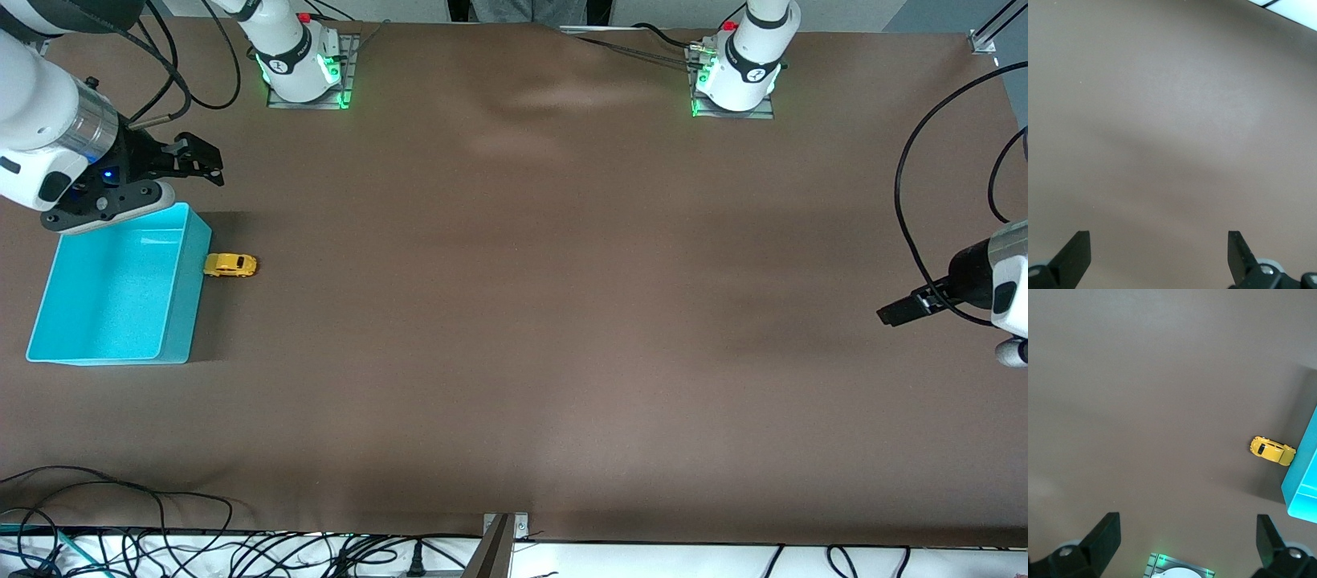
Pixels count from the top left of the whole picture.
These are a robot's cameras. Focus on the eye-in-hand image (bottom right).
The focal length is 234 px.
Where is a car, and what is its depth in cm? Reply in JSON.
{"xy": [1272, 450], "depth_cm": 53.5}
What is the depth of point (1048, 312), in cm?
50.6
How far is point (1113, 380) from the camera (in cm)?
54.1
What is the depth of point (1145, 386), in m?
0.54
